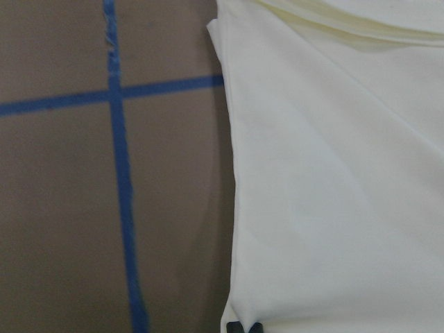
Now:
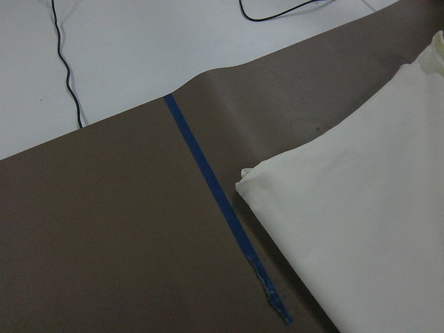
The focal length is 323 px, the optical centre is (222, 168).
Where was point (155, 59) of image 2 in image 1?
out of view
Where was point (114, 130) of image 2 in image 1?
out of view
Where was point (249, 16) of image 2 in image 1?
out of view
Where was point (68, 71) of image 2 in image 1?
out of view
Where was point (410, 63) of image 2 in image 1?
out of view
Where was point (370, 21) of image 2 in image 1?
out of view
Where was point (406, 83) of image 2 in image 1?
out of view
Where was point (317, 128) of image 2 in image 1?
out of view
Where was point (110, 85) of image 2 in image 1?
out of view
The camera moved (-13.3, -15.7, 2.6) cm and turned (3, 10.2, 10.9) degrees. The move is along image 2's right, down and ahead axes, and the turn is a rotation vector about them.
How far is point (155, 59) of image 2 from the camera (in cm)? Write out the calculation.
In image 1: out of view, so can't triangulate
Depth ≈ 53.9 cm
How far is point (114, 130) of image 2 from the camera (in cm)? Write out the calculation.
In image 1: out of view, so can't triangulate
Depth ≈ 34.1 cm
